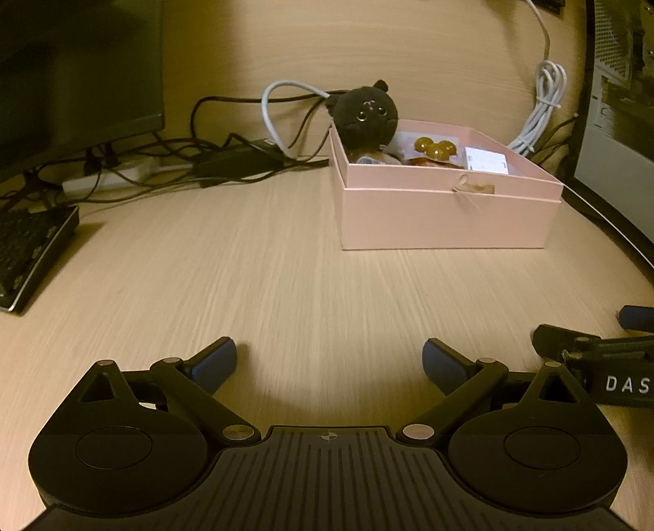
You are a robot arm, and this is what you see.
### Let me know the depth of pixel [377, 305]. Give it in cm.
Around 19.2cm.

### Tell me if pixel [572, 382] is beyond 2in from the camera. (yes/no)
Yes.

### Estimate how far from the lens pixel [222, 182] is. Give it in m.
0.351m from the camera.

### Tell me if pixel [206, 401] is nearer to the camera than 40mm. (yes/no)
No.

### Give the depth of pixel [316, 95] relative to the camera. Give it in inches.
The depth is 14.4in.

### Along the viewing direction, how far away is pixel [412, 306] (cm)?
19.1cm or so.

